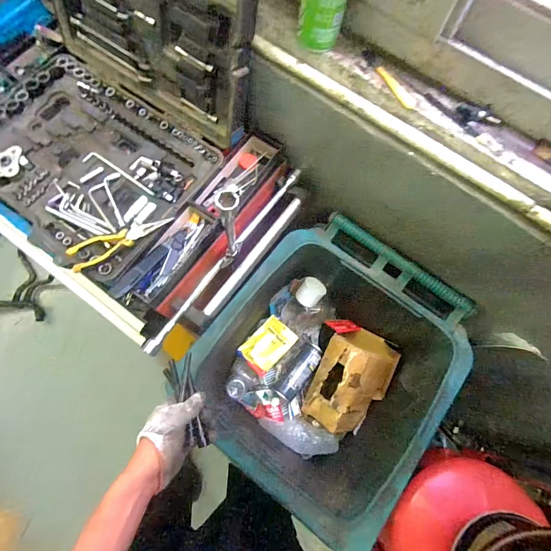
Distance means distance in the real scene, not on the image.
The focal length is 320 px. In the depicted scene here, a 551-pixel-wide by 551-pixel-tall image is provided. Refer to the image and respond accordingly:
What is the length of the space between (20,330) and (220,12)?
1.620 m

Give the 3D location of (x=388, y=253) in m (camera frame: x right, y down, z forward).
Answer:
(0.243, -0.048, 0.692)

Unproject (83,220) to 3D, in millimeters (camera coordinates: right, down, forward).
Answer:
(-377, -109, 630)

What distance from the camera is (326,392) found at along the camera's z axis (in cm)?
78.3

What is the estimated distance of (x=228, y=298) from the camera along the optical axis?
0.663 m

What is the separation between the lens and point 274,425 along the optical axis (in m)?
0.789

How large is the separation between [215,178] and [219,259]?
0.172 metres

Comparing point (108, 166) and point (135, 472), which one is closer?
point (135, 472)

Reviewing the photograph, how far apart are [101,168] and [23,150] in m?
0.178

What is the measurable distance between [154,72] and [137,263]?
404mm

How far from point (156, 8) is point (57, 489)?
5.953 feet

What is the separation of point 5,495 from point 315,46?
6.381 feet

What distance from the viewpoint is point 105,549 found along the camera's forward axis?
1.244ft

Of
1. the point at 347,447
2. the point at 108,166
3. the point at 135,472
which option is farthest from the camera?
the point at 347,447

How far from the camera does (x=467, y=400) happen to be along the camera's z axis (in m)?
1.001

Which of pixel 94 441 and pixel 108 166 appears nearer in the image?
pixel 108 166

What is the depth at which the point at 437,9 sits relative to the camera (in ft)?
1.386

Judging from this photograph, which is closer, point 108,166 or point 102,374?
point 108,166

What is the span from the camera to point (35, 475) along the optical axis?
1.402 m

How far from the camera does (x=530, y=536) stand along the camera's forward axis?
1.656 feet

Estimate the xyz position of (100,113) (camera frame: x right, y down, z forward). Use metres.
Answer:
(-0.392, -0.363, 0.721)

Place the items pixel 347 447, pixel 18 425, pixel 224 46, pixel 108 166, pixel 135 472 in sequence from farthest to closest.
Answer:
pixel 18 425 > pixel 347 447 > pixel 108 166 > pixel 224 46 > pixel 135 472

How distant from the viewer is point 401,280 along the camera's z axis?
0.692 meters
